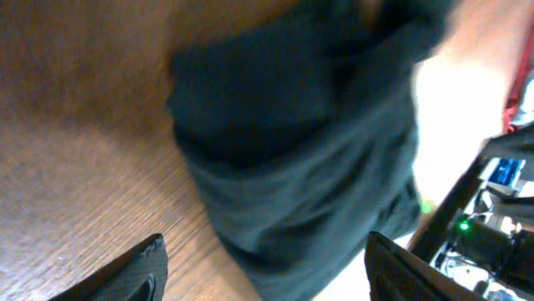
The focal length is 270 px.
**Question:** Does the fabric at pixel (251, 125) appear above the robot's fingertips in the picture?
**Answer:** Yes.

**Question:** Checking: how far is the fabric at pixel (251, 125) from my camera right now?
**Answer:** Approx. 0.127 metres.

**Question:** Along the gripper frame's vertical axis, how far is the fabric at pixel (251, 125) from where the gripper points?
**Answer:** 0.027 metres up.

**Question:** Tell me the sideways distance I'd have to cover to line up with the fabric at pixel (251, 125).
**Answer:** 0.007 metres left.

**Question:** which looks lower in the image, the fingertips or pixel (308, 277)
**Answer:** Pixel (308, 277).

